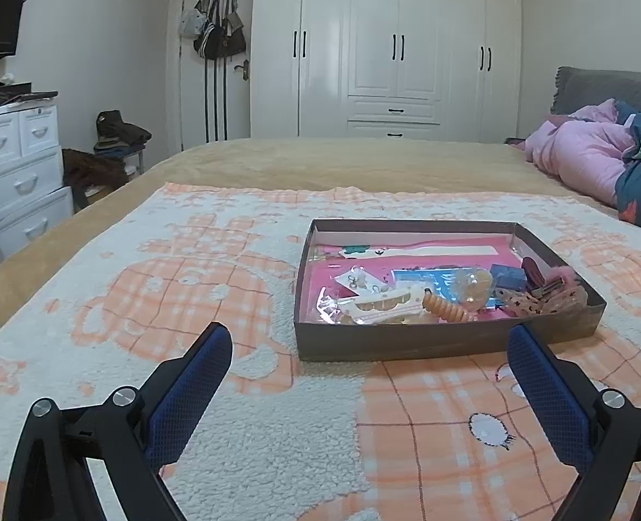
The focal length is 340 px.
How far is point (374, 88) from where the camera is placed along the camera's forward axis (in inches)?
95.89

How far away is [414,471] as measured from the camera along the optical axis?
167 mm

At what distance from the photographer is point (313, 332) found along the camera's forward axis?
25.6cm

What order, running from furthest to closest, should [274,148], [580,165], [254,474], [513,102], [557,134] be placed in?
[513,102]
[274,148]
[557,134]
[580,165]
[254,474]

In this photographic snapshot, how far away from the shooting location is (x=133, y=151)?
196.5cm

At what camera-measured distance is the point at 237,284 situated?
36.8cm

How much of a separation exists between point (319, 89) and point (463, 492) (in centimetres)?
273.4

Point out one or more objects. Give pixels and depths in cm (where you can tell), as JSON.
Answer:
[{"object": "orange spiral hair tie", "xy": [445, 309]}, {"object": "shallow brown box", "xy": [440, 339], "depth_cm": 25.5}]

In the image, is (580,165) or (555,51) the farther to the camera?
(555,51)

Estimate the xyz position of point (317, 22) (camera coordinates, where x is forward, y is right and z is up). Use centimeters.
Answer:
(219.5, -8.6, 185.3)

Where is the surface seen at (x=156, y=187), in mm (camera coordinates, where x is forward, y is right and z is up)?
(781, -424, 176)

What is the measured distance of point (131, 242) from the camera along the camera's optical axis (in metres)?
0.460

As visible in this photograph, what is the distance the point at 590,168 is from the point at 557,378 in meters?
0.977

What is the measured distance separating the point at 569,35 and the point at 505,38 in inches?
28.06

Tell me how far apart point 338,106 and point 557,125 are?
6.171ft

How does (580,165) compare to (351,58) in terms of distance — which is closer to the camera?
(580,165)

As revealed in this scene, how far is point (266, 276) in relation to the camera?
15.34 inches

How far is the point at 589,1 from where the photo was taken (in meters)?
1.216
